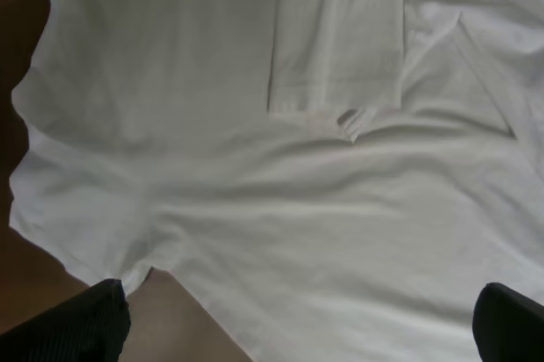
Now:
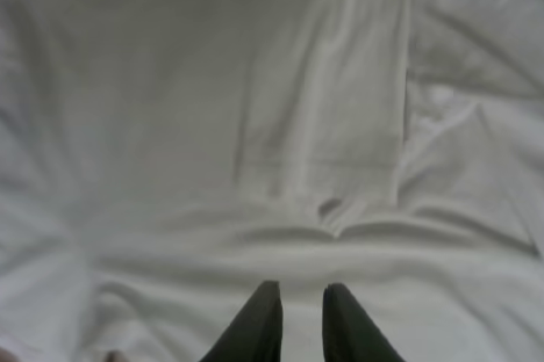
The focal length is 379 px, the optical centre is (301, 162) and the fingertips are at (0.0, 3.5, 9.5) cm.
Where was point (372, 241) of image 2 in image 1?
[382, 143]
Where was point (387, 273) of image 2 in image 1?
[395, 168]
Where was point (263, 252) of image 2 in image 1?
[291, 164]
